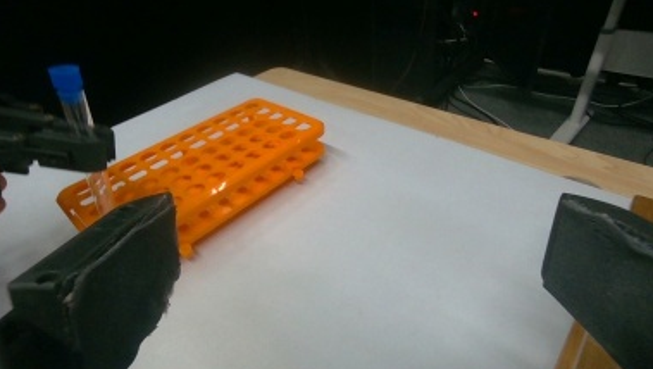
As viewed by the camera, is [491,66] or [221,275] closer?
[221,275]

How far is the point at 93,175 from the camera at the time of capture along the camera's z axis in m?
0.254

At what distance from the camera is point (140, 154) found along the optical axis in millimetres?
379

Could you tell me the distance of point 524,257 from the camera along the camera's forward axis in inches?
11.72

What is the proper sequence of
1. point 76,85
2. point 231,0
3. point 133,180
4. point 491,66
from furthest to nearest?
point 491,66 → point 231,0 → point 133,180 → point 76,85

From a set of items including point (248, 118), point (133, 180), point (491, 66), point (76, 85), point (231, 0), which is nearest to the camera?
point (76, 85)

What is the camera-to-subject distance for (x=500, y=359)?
237mm

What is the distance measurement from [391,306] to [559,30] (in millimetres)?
2003

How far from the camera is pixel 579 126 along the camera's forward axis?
152.5 cm

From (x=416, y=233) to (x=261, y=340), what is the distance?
0.156m

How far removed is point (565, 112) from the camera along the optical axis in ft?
5.489

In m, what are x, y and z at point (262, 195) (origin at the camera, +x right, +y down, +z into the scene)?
(-0.063, 0.011, 0.369)

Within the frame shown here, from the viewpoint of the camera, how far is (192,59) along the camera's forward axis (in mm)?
1241

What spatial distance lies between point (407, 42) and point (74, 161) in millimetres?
1490

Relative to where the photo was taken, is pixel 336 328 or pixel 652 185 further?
pixel 652 185

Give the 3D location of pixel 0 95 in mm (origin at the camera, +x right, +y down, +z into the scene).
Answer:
(-232, -63, 261)

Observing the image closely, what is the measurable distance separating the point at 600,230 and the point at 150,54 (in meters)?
1.250

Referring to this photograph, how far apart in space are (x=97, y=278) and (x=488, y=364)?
0.244 m

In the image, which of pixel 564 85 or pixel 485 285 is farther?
pixel 564 85

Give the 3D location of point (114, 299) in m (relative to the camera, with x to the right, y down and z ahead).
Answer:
(-0.037, 0.020, 0.064)

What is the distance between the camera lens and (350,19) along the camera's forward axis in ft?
4.988

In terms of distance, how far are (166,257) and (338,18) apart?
1.616 m

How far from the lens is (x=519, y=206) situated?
34.4cm
